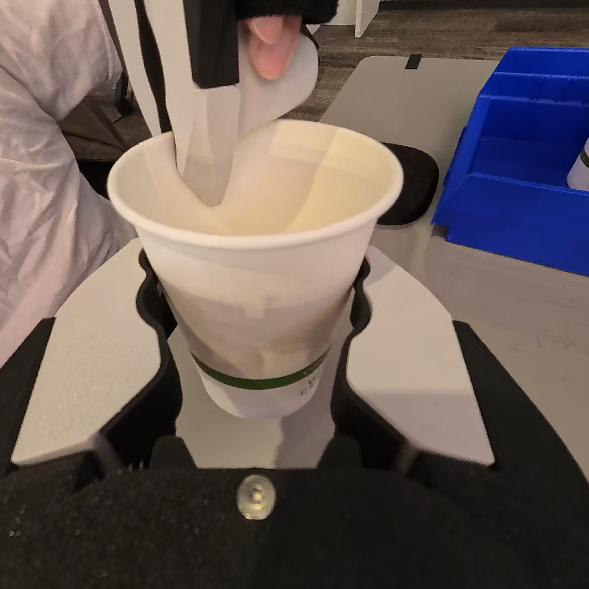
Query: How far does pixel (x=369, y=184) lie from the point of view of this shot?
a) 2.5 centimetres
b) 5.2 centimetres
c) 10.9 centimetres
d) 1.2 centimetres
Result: c
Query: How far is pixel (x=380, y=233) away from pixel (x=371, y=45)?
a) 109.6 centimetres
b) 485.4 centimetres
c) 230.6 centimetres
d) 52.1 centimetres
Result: c
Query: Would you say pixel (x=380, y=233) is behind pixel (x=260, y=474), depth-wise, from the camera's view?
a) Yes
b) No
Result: a
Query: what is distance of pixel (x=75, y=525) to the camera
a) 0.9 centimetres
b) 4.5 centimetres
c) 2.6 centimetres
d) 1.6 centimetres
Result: b
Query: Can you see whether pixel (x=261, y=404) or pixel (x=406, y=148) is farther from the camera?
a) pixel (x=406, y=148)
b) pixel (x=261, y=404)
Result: a
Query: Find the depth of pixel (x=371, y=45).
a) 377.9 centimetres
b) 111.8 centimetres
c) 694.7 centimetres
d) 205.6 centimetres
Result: d
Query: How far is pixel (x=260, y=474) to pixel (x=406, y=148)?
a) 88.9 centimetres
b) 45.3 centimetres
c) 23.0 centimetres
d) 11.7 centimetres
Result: b
